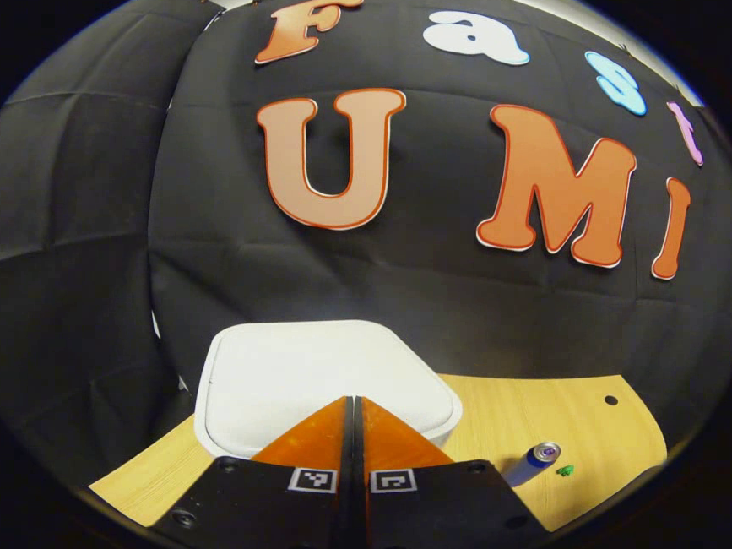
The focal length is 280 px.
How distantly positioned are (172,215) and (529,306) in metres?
0.925

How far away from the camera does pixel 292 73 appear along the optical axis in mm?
464

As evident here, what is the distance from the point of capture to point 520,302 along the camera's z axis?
537 millimetres

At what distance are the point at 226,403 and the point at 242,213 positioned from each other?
0.542m

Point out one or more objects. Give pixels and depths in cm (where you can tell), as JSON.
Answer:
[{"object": "wooden desktop", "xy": [555, 417], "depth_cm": 47.2}, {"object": "blue pop can", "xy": [534, 463]}, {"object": "white desktop bin", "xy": [251, 417], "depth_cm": 15.9}]

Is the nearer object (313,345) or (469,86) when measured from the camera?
(313,345)

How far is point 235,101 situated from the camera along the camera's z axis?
50.5 centimetres

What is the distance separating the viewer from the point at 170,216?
56.9cm

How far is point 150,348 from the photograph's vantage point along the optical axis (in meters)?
0.591

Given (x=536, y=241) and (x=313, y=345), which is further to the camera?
(x=536, y=241)

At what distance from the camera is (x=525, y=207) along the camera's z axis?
1.485ft

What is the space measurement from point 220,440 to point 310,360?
0.447 feet

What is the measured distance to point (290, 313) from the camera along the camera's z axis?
699 mm

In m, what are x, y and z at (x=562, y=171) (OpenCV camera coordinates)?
(0.400, -0.230, 0.400)

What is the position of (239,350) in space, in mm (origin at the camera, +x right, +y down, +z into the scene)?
(-131, 92, 250)

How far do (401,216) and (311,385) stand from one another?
0.415 meters

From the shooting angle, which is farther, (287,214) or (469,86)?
(287,214)

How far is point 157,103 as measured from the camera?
0.432 m
